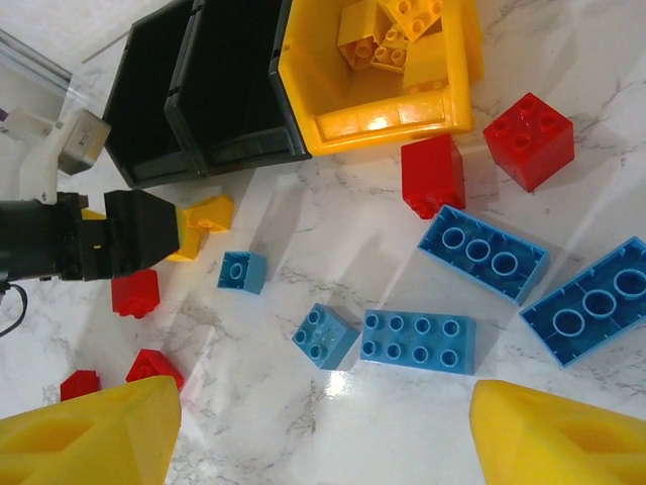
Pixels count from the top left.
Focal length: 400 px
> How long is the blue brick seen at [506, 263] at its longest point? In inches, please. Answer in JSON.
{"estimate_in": 2.5}
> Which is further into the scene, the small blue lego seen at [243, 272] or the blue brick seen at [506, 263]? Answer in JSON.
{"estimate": "small blue lego"}
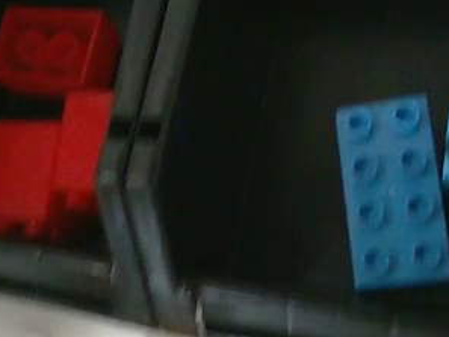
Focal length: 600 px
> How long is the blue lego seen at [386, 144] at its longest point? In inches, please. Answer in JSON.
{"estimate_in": 2.5}
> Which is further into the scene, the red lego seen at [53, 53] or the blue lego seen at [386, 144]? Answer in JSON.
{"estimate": "red lego"}
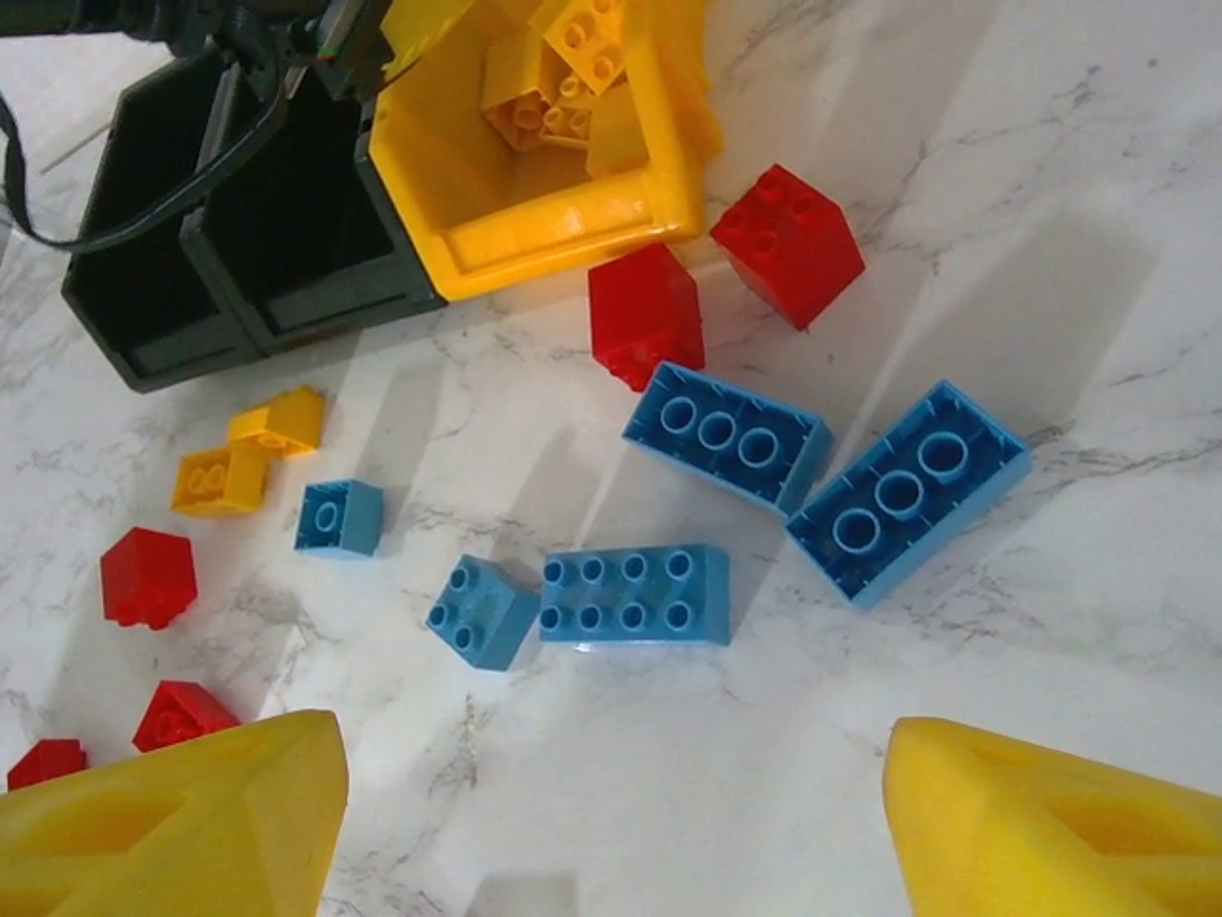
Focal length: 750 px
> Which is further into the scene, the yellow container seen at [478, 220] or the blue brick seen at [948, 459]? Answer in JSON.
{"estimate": "yellow container"}
